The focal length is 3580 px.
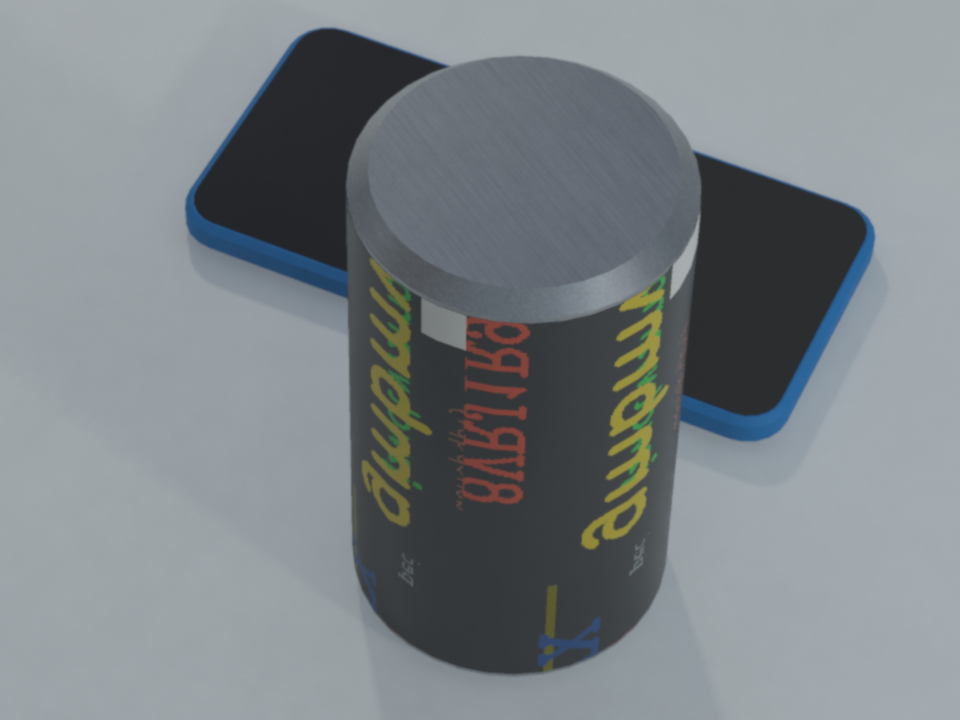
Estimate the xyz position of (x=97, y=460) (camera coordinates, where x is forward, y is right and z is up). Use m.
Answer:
(0.772, -0.082, -0.022)

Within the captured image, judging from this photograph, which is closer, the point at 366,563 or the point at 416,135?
the point at 416,135

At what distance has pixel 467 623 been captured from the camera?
721 millimetres

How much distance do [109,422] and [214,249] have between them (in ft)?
0.17

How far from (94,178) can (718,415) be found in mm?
158

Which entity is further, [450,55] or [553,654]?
[450,55]

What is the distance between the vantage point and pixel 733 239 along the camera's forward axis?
804 mm

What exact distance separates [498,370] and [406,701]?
105 mm

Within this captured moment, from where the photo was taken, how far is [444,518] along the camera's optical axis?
69.7 cm

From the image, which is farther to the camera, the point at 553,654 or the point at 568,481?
the point at 553,654

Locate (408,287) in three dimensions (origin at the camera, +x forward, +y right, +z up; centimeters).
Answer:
(65.0, -1.3, 1.3)

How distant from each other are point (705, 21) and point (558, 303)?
22.8 centimetres

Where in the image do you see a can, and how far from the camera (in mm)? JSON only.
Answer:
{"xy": [517, 358], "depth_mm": 654}

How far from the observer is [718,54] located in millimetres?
852

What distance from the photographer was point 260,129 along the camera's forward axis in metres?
0.82

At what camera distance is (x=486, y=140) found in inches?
26.27

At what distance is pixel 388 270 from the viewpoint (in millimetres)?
652

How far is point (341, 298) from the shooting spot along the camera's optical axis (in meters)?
0.80
